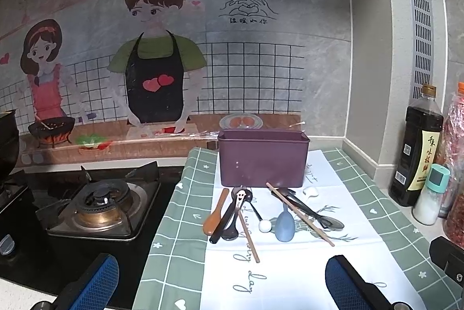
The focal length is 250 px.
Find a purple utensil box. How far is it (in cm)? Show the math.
Pixel: (254, 156)
Opposite edges: (219, 158), (306, 158)
Apparent size = 306 − 219 = 87 px
True size ≈ 18.2 cm
Distance from the camera = focal length × true size ÷ apparent size = 250 × 18.2 ÷ 87 = 52.3 cm
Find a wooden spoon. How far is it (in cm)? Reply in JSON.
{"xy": [212, 222], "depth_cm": 42.2}
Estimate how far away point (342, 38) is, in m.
0.532
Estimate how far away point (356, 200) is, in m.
0.463
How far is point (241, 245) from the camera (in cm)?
36.8
